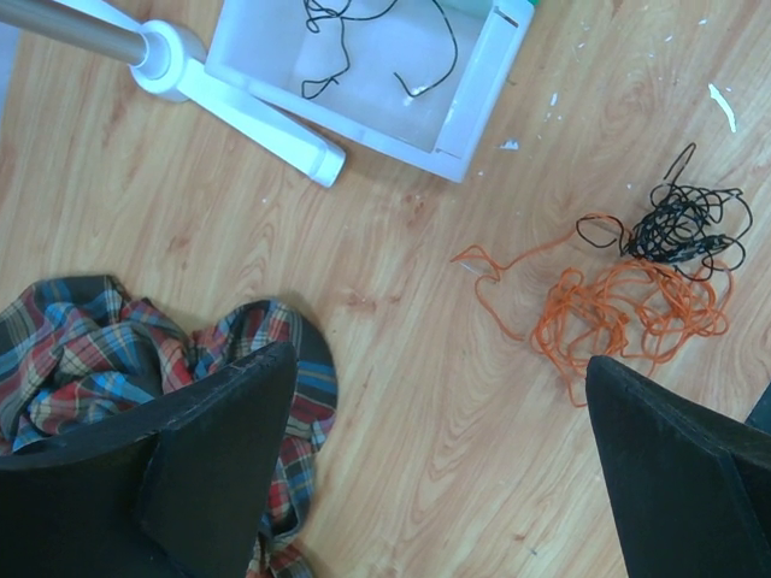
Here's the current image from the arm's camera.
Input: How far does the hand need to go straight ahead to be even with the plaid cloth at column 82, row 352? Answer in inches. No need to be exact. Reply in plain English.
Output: Along the gripper's pointing direction, the plaid cloth at column 82, row 352 lies ahead of the fingertips by 6 inches.
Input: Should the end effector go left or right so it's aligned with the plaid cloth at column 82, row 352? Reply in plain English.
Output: With respect to the fingers, the plaid cloth at column 82, row 352 is located on the left.
